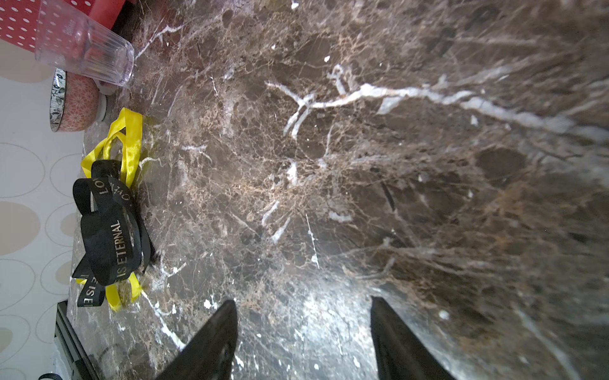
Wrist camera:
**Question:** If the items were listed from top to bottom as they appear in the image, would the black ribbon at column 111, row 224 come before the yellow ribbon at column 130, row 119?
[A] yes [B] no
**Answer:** B

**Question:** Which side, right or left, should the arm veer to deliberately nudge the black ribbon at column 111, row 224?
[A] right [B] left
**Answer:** B

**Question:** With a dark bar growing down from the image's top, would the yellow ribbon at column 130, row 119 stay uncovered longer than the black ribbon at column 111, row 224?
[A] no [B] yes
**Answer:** A

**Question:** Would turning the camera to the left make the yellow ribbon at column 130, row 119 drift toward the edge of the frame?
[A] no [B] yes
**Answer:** A

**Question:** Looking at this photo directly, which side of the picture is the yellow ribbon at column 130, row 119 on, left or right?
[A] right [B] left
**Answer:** B

